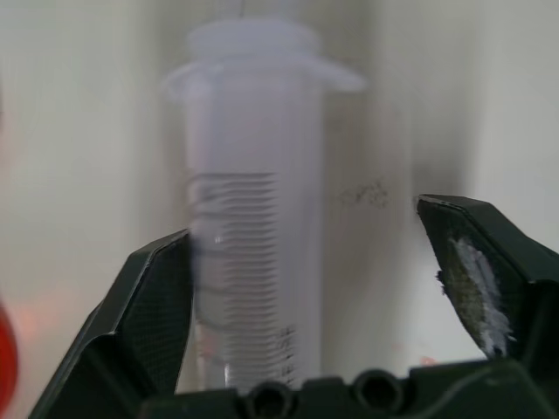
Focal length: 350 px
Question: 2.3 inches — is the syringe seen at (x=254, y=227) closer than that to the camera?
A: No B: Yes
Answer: A: No

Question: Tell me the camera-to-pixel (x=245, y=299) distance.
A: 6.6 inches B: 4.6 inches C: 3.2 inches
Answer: C: 3.2 inches

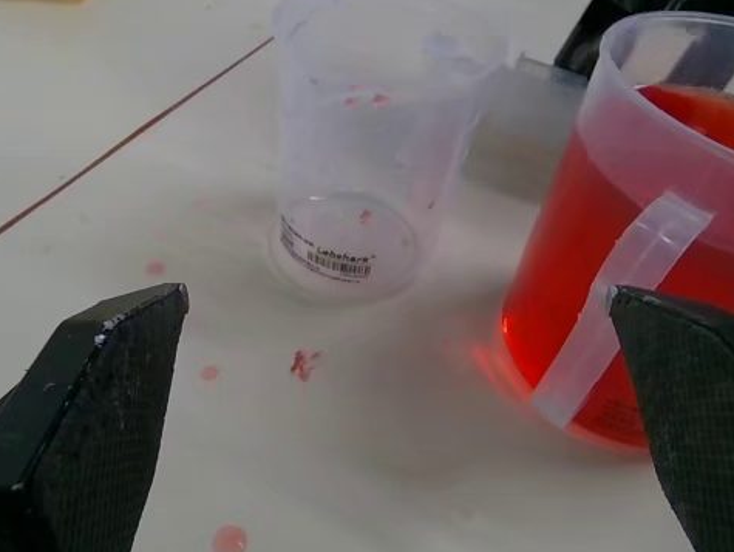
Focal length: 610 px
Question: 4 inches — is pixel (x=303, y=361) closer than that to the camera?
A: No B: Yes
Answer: A: No

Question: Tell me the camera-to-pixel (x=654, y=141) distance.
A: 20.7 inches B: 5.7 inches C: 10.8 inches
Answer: B: 5.7 inches

